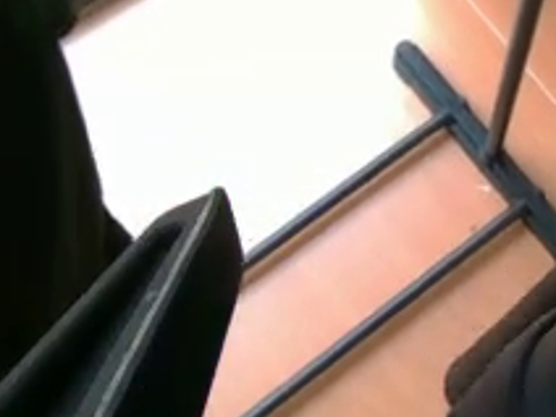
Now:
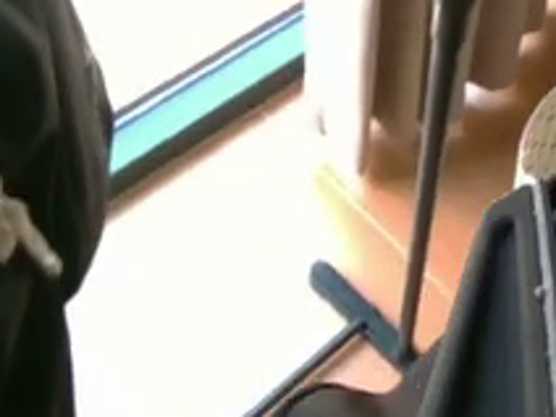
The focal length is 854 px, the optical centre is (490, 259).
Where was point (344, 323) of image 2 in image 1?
[429, 115]
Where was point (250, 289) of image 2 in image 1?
[328, 67]
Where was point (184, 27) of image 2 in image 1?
out of view
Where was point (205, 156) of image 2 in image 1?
out of view
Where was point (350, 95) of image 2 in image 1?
out of view
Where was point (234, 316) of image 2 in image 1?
[309, 95]
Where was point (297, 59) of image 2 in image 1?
out of view
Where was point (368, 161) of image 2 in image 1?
out of view
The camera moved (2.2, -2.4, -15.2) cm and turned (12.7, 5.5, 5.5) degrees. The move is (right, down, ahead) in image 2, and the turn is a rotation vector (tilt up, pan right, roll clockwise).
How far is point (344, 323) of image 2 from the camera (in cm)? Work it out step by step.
Match in image 1: (429, 115)
Lens distortion: small
With the camera's turn undone = (429, 115) rotated by (-12.7, -5.5, -5.5) degrees = (342, 315)
Shift in y = 315 - 323 = -8 px, too small to triangulate
Estimated depth ≈ 136.5 cm
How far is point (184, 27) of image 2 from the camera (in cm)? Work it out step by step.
Match in image 1: out of view, so can't triangulate
Estimated depth ≈ 147.4 cm
